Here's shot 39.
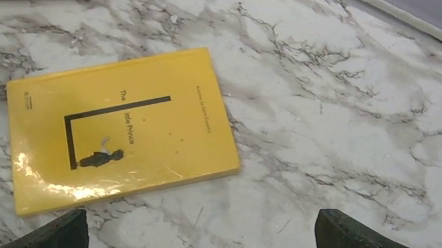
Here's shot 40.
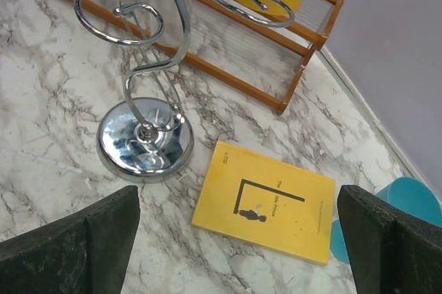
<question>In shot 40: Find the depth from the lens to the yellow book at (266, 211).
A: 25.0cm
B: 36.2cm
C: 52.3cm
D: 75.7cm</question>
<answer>C: 52.3cm</answer>
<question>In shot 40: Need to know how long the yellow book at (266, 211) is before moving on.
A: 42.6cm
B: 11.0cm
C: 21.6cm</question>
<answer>C: 21.6cm</answer>
